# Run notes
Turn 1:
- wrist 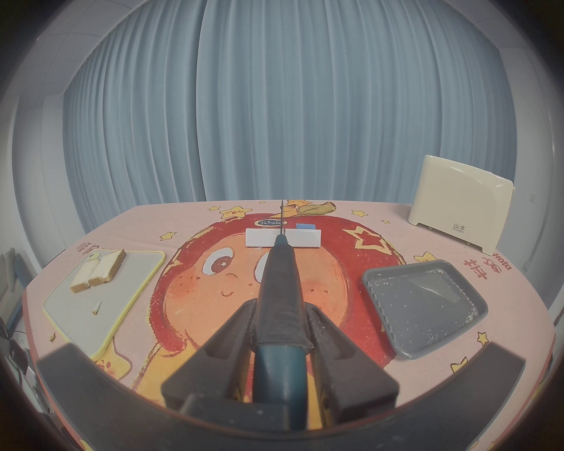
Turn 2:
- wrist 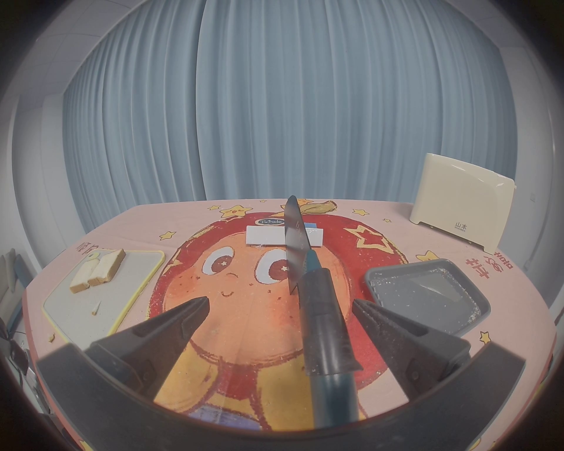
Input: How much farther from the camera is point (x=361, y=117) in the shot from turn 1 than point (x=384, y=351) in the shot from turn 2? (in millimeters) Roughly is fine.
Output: 630 mm
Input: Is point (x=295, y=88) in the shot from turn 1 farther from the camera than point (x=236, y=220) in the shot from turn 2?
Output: yes
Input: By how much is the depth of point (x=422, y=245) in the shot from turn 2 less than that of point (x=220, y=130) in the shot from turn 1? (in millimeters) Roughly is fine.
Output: 596 mm
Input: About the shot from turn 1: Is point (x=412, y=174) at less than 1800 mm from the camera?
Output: yes
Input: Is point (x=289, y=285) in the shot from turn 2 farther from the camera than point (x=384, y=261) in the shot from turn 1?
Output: no
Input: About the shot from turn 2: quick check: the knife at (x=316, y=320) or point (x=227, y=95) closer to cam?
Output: the knife at (x=316, y=320)
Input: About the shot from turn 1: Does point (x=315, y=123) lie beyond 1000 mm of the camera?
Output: no
